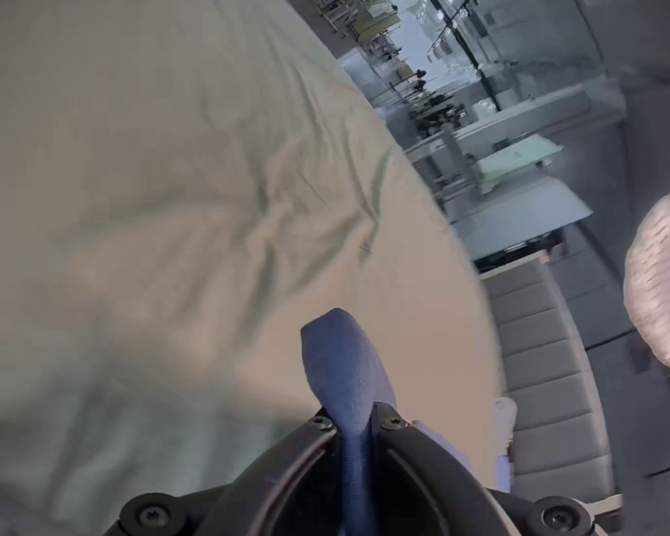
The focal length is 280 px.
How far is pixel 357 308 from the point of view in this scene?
1.278 feet

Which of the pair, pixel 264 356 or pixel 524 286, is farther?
pixel 524 286

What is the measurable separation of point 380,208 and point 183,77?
472 millimetres

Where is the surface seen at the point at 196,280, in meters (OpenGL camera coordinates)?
(-0.121, -0.009, -0.222)

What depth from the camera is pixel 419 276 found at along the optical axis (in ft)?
2.083

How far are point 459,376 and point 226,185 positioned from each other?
2.083 feet

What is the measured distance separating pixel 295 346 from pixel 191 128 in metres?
0.279

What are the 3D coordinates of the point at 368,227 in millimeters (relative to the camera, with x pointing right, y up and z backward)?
(64, 77, -524)

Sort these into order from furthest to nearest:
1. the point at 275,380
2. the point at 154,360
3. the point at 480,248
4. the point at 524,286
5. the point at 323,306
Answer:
the point at 480,248
the point at 524,286
the point at 323,306
the point at 275,380
the point at 154,360

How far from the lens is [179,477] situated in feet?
0.453

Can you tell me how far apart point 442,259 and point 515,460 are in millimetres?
760

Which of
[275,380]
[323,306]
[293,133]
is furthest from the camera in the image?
[293,133]

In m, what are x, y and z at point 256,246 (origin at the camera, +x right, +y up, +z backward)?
(-0.085, 0.024, -0.292)

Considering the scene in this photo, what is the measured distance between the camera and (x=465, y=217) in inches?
144.56

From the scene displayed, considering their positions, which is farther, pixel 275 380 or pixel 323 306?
pixel 323 306

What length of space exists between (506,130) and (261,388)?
6.395m

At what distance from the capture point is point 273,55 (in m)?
0.539

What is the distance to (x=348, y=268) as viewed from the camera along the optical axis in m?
0.414

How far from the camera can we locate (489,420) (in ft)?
2.127

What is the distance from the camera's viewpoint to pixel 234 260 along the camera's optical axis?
0.263 m

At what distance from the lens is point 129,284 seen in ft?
0.573

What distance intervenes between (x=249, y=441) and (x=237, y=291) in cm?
13.5
